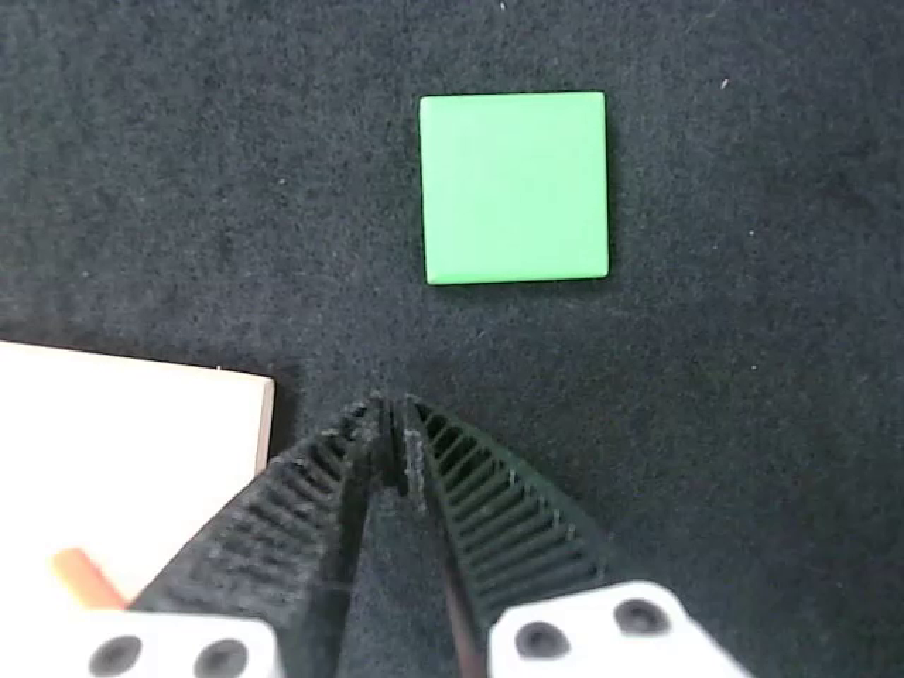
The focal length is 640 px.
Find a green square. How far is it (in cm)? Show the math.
Position in the image: (516, 188)
Endpoints: (511, 93), (517, 282)
Size in the image = √((517 − 511)² + (282 − 93)²) = 189 px
True size ≈ 3.6 cm
Depth = focal length × true size / size in the image = 640 × 3.6 / 189 = 12.2 cm
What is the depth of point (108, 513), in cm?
13.2
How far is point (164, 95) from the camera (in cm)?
13.3
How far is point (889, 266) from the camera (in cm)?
13.5
